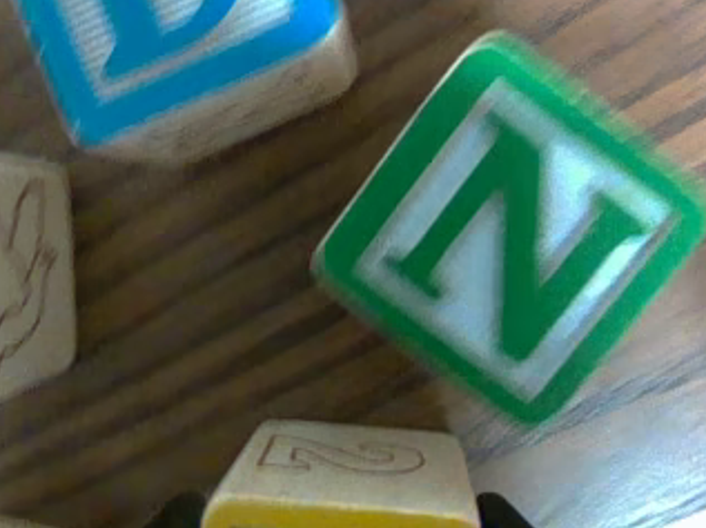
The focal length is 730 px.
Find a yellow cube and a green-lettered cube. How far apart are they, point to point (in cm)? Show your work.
Yellow cube: at (341, 511), depth ≈ 7.5 cm
Green-lettered cube: at (520, 226), depth ≈ 7.1 cm
Offset across the image ≈ 3.4 cm
Depth offset = 7.5 - 7.1 = 0.4 cm
Straight-line distance = √(offset across the image² + depth offset²) = √(3.4² + 0.4²) = 3.4 cm
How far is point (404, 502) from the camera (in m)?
0.076
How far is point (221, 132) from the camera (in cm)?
9.2
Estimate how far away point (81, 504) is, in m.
0.110
